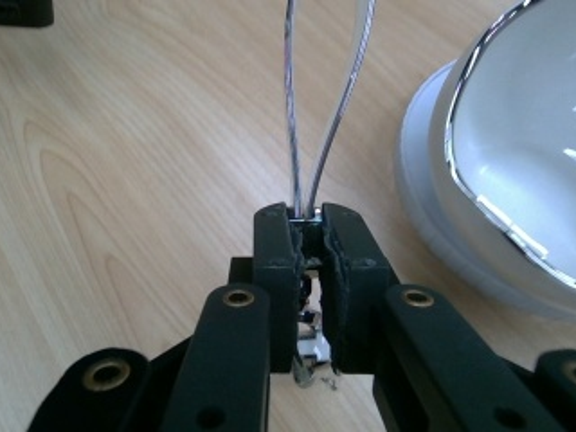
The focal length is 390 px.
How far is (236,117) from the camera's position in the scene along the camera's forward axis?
24.7 cm

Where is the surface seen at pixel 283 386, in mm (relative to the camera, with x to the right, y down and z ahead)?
(-2, 80, 183)

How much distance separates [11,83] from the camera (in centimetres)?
26.1

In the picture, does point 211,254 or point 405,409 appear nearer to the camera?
point 405,409

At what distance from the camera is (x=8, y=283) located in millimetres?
203

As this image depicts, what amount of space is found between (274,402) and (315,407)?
0.019 metres

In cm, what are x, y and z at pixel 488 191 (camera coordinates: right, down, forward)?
(10.4, -1.3, 20.7)

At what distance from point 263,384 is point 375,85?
0.239 m

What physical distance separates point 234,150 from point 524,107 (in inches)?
6.06

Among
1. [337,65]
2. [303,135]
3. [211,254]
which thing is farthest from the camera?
[337,65]

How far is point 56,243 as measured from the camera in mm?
213

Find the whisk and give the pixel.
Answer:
(339,121)

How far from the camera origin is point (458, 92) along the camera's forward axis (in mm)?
150

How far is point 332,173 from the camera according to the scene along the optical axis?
230mm

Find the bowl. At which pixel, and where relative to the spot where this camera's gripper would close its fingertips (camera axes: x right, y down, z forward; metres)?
(557,162), offset (0.133, -0.034, 0.091)

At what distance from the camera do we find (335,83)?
25.8 cm

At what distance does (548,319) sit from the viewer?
196 millimetres

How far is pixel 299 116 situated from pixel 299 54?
0.052 meters

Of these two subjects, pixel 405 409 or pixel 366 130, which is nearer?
pixel 405 409
